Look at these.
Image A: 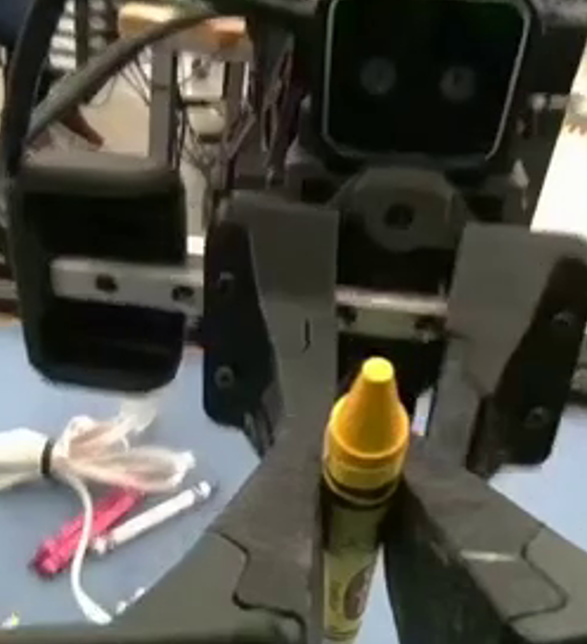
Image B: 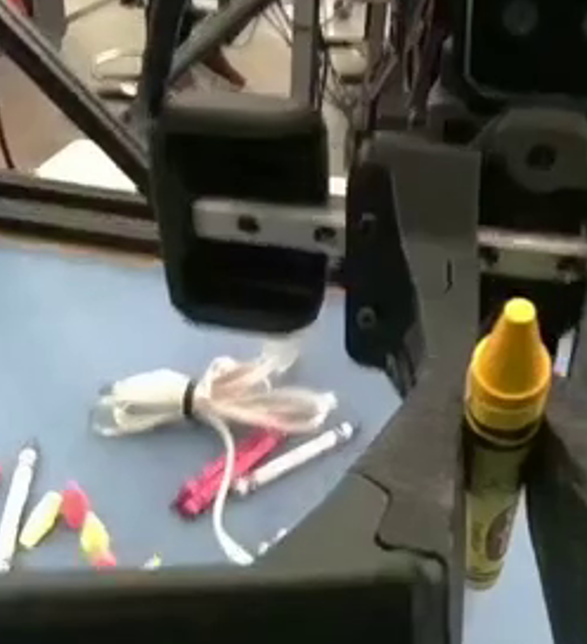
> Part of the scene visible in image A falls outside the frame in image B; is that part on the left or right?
Right.
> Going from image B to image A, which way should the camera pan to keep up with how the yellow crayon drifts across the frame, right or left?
Left.
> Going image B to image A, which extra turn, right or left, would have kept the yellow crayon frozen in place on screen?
Left.
